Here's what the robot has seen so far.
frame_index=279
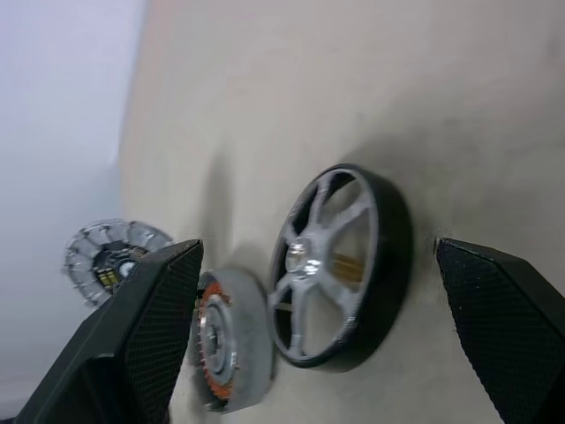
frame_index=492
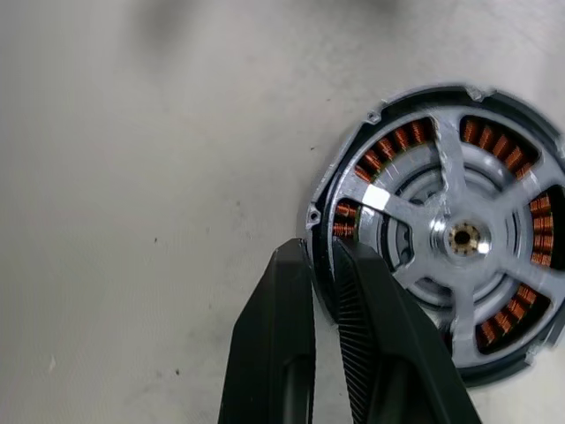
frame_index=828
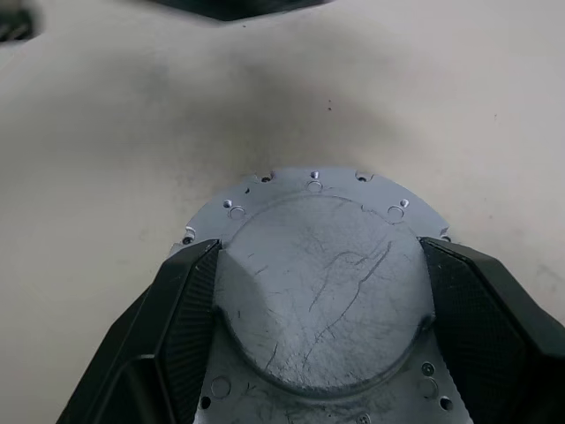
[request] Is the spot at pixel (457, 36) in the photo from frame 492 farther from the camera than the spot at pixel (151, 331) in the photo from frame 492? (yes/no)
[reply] yes
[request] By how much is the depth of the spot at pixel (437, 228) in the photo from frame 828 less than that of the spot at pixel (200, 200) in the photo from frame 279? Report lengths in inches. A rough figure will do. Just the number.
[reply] 9
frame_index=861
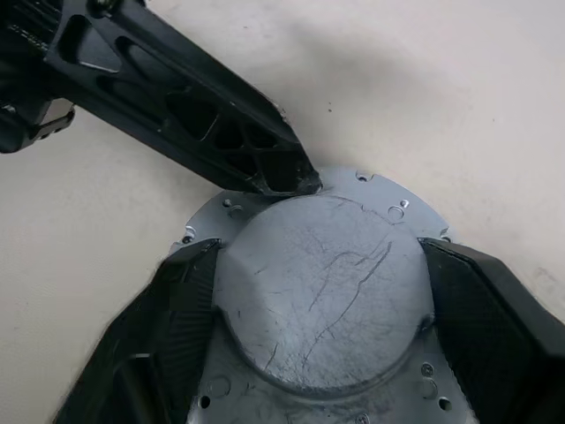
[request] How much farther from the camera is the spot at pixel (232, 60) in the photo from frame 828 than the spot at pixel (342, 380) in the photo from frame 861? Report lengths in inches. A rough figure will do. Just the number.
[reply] 5
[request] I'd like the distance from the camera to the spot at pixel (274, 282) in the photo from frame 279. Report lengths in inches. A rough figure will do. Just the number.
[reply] 6
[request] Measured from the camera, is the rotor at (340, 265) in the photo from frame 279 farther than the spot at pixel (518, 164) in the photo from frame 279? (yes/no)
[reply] yes
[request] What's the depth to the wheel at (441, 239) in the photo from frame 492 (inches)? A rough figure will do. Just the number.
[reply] 4
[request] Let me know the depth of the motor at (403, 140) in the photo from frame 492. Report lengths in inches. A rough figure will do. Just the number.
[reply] 4
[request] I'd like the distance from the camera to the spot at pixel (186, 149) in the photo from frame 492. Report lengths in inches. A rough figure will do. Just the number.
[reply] 5
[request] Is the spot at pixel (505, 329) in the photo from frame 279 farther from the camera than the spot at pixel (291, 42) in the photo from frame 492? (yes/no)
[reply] no
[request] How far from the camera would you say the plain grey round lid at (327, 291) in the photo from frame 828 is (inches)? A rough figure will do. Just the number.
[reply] 4
